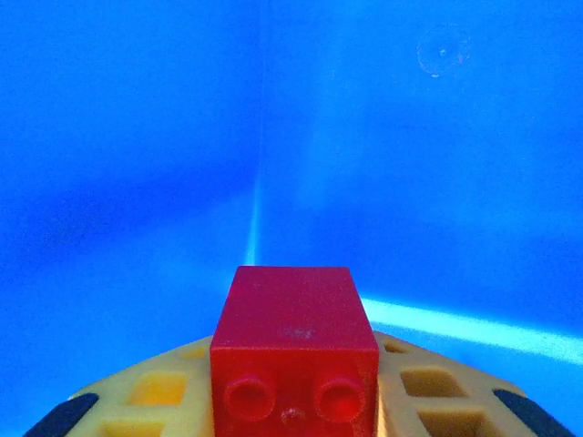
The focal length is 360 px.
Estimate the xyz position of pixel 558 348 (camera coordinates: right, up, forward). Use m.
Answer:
(0.099, -0.047, 0.129)

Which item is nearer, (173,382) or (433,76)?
(173,382)

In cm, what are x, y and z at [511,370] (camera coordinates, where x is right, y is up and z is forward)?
(8.6, -5.7, 13.5)

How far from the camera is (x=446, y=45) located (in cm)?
11.5

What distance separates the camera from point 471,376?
0.065m

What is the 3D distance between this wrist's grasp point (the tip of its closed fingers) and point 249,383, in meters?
0.031

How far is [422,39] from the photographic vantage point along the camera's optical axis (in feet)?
0.383

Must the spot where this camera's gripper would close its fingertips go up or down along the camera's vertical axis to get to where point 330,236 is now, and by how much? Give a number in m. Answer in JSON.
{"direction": "up", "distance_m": 0.028}

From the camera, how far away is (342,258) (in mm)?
144

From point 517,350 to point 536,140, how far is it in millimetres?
77

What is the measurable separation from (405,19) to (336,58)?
0.082 feet

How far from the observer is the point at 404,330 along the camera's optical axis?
145 mm

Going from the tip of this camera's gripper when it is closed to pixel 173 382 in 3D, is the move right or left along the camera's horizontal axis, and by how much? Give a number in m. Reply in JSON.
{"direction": "left", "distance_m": 0.023}

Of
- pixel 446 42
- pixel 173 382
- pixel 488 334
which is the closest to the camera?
pixel 173 382

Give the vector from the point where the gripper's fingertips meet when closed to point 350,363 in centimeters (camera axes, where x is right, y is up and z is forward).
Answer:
(0.9, 1.0, -3.1)

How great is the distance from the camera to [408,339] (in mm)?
145

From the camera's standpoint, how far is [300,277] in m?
0.090

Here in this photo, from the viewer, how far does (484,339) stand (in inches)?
5.36

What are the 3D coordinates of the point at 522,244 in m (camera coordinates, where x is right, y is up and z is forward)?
(0.082, -0.009, 0.124)

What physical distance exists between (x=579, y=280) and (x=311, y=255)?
94 mm

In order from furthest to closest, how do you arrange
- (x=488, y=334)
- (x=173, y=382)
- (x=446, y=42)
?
(x=488, y=334) > (x=446, y=42) > (x=173, y=382)

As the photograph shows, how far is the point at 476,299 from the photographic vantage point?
0.133 meters

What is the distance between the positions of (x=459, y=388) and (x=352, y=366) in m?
0.020

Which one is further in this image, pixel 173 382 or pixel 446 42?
pixel 446 42

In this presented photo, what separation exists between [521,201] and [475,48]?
0.053 meters
